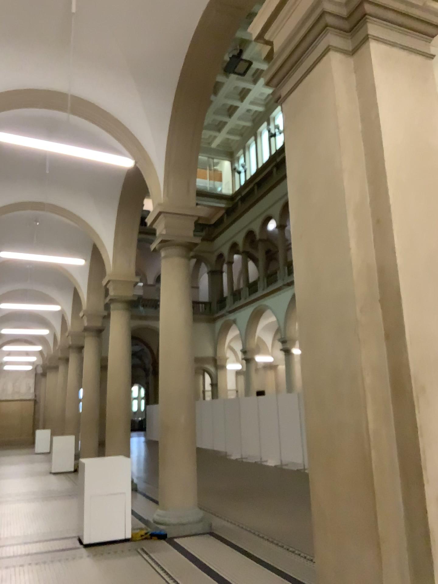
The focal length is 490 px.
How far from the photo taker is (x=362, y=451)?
107 inches

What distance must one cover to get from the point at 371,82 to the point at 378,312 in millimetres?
1505

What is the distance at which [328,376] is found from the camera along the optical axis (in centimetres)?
307

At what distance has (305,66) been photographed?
354cm

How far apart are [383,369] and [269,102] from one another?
2378mm

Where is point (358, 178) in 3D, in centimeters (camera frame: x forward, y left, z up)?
(311, -88, 71)

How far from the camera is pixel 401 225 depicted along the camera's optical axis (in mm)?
2924

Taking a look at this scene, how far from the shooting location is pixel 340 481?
2898 millimetres

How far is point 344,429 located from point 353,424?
0.09 m

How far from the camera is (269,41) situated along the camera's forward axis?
395 cm

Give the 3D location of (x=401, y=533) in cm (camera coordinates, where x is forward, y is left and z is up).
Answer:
(257, -95, -127)

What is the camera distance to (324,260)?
3.18 metres

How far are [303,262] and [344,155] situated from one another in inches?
29.4

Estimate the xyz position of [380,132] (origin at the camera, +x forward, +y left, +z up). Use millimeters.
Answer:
(3086, -1013, 994)

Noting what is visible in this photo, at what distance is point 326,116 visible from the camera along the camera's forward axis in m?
3.26

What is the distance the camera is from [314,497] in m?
3.04
